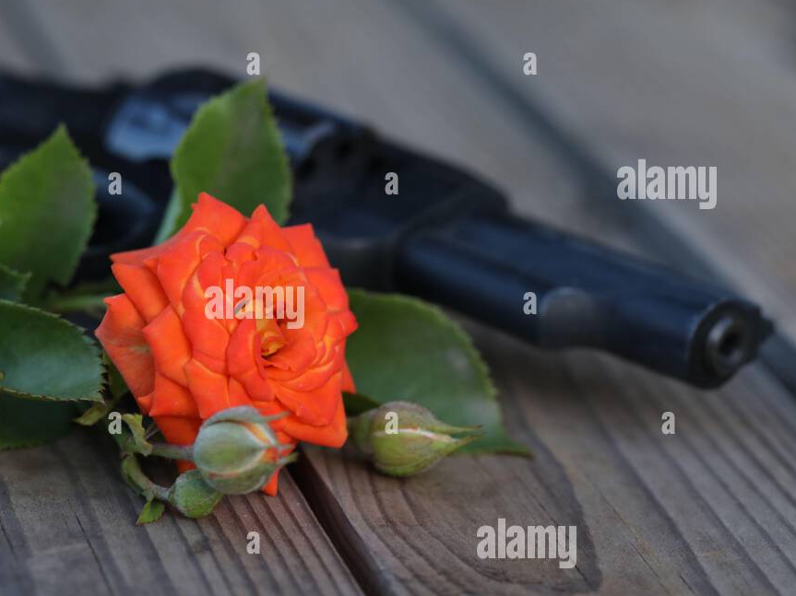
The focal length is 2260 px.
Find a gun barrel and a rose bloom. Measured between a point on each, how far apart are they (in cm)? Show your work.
Gun barrel: at (579, 297), depth ≈ 58.9 cm
Rose bloom: at (238, 341), depth ≈ 51.1 cm
Gap in the image plane ≈ 8.9 cm
Depth gap = 58.9 - 51.1 = 7.8 cm
Total distance = sqrt(gap in the image plane^2 + depth gap^2) = sqrt(8.9^2 + 7.8^2) = 11.8 cm
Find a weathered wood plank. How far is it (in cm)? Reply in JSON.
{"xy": [42, 584], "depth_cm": 50.2}
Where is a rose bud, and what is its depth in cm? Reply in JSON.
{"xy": [407, 438], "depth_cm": 54.5}
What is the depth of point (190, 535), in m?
0.523
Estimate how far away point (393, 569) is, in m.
0.518
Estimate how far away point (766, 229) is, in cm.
72.9
